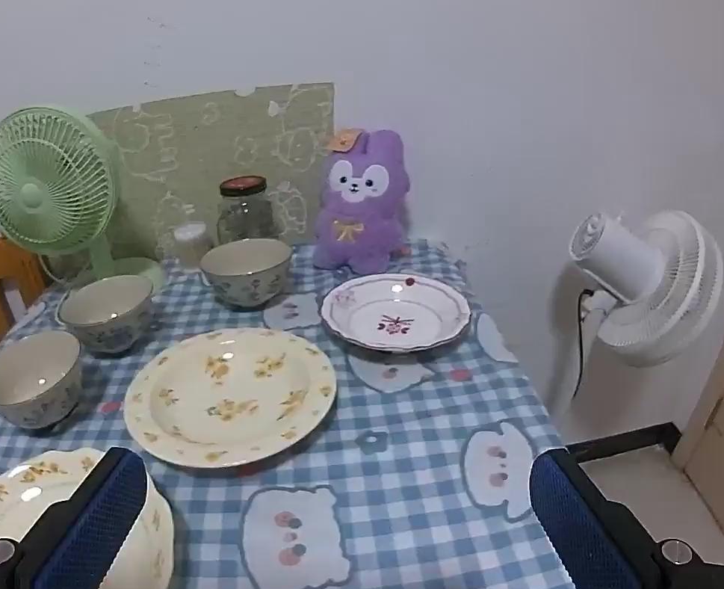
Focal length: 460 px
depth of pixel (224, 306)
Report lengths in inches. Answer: It's roughly 25.2 inches from the lens.
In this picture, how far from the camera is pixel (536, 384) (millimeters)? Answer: Looks like 973 millimeters.
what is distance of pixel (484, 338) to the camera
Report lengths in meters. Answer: Estimated at 0.577 meters.
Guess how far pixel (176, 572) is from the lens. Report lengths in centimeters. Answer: Estimated at 27.6 centimeters.
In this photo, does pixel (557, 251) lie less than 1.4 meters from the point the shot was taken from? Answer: yes
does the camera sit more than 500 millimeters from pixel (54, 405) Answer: no
